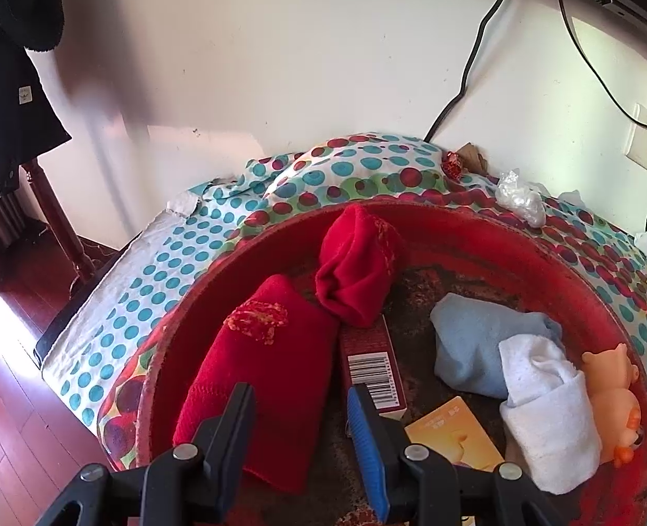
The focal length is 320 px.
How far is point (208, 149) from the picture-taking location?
24.15 inches

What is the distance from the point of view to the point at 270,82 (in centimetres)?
47.2

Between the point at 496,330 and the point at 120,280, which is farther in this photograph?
the point at 120,280

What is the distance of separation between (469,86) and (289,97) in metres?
0.280

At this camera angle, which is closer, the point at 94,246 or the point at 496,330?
the point at 496,330

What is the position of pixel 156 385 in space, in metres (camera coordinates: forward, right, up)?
(0.138, -0.085, -0.061)

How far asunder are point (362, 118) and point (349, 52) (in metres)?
0.109

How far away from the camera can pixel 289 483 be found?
0.122 metres

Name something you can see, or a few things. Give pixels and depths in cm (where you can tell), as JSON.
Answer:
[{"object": "white sock", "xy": [545, 415], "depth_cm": 11.0}, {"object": "light blue sock", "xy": [477, 347], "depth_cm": 16.3}, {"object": "orange toy", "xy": [612, 394]}, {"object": "basin", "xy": [514, 230], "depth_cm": 24.3}]

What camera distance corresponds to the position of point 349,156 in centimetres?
37.2

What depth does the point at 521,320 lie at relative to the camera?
0.554 feet

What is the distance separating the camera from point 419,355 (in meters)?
0.197

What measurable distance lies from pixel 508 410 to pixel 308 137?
49.4cm

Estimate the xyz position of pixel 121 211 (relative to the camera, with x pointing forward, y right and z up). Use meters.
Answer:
(0.922, -0.676, 0.196)

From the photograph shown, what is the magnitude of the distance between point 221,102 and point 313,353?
1.782 ft

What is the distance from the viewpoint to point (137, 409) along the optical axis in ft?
0.532

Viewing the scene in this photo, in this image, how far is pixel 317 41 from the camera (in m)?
0.398

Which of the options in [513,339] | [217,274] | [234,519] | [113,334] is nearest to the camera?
[234,519]
